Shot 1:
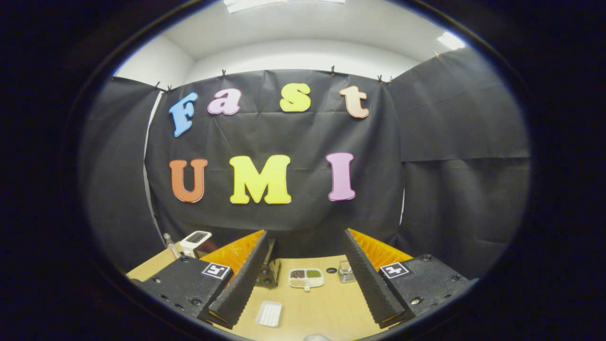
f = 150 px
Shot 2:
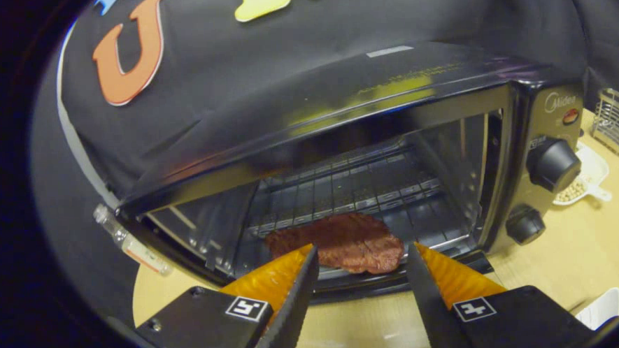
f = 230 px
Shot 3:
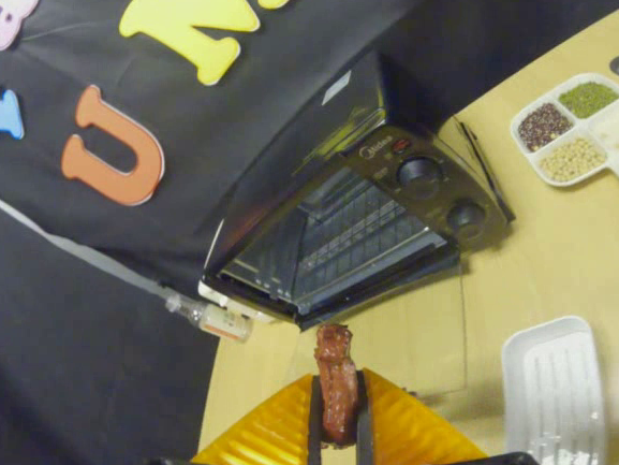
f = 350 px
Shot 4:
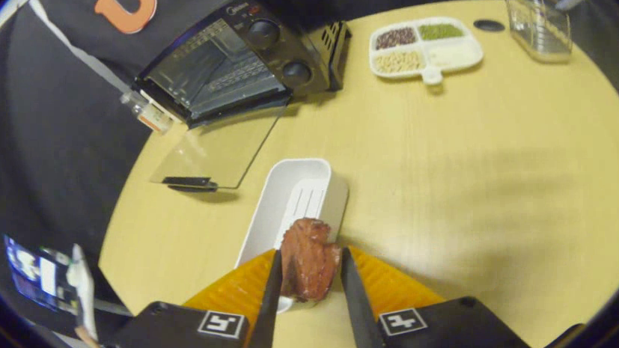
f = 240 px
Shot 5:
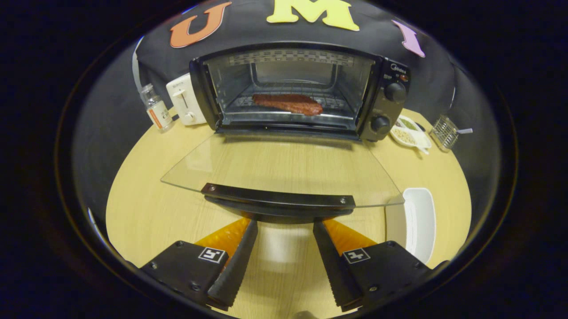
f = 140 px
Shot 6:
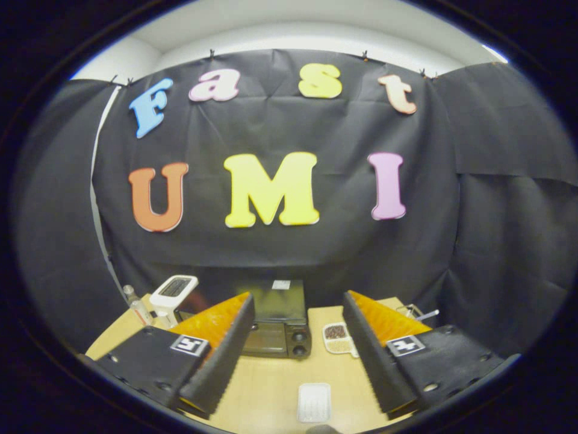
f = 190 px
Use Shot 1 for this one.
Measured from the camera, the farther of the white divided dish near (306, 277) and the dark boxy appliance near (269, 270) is the white divided dish.
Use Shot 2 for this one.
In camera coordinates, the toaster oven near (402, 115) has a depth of 75 millimetres.
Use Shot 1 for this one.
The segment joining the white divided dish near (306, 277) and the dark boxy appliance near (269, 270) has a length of 223 millimetres.
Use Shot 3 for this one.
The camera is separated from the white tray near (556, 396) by 176 millimetres.
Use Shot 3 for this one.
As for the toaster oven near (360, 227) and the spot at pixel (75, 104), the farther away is the spot at pixel (75, 104).
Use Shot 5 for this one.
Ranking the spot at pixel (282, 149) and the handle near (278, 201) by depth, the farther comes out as the spot at pixel (282, 149).
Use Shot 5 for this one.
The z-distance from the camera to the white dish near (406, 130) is 282 millimetres.
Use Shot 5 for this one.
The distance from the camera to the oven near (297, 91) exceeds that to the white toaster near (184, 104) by 84 millimetres.
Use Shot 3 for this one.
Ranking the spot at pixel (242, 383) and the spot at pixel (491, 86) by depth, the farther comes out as the spot at pixel (242, 383).
